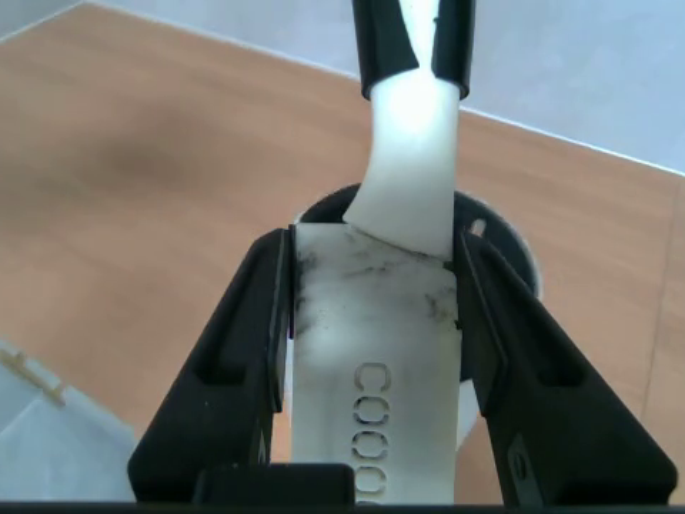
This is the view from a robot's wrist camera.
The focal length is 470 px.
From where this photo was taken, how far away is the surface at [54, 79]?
That's 32.4 inches.

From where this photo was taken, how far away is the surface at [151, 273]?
That's 21.2 inches.

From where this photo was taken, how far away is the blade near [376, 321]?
That's 4.9 inches.

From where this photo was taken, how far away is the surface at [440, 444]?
That's 5.0 inches.

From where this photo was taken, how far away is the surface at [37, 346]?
That's 18.8 inches.

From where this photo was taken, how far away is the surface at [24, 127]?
That's 28.8 inches.

